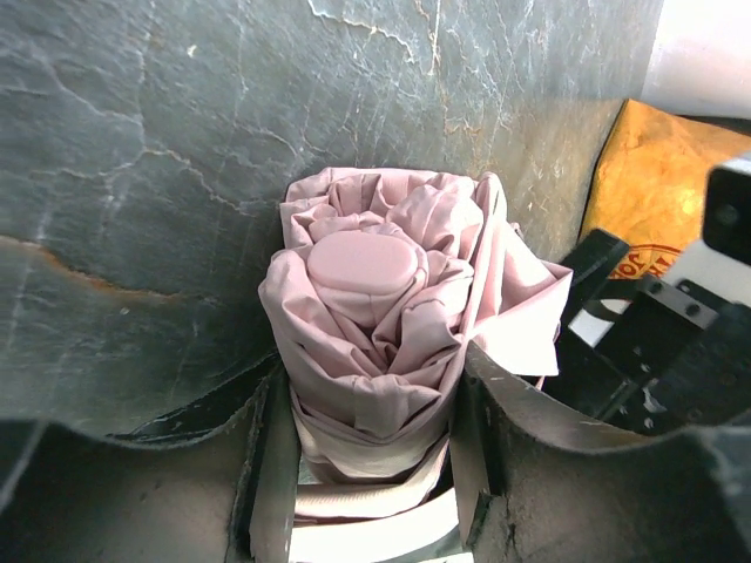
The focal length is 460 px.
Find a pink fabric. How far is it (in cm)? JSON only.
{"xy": [373, 358], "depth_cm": 10.4}
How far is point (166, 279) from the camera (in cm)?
10.2
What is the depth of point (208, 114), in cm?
9.5
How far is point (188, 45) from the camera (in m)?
0.086
